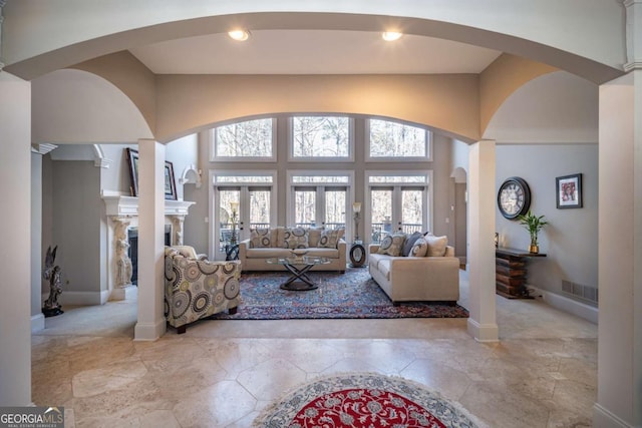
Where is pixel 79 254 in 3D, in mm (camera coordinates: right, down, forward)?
(-3341, 556, 3871)

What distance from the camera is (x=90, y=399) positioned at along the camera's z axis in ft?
6.20

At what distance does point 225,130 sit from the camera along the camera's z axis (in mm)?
7145

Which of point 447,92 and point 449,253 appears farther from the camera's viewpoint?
point 449,253

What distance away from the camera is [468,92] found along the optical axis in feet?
8.89

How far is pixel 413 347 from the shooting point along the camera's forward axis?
2.60 meters

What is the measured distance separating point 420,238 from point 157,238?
3577mm

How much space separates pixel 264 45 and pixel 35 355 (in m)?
3.32

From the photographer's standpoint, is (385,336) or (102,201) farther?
(102,201)

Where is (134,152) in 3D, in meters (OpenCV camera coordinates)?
(-3.02, -0.99, 4.54)

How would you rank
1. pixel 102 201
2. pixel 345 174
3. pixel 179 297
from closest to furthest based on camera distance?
1. pixel 179 297
2. pixel 102 201
3. pixel 345 174

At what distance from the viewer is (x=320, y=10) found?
1379mm

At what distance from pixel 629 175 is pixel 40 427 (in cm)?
341

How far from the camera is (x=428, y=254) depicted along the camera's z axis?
3979mm

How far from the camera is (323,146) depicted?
7.19 m

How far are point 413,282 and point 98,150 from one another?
15.0ft

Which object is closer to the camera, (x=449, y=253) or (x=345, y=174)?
(x=449, y=253)

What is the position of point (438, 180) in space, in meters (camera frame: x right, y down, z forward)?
(3.00, -0.84, 7.12)

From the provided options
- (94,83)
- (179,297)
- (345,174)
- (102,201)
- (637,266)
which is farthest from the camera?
(345,174)

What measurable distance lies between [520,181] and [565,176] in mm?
701

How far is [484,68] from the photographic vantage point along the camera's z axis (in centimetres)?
264

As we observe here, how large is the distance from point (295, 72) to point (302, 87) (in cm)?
15

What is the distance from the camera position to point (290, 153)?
712 cm
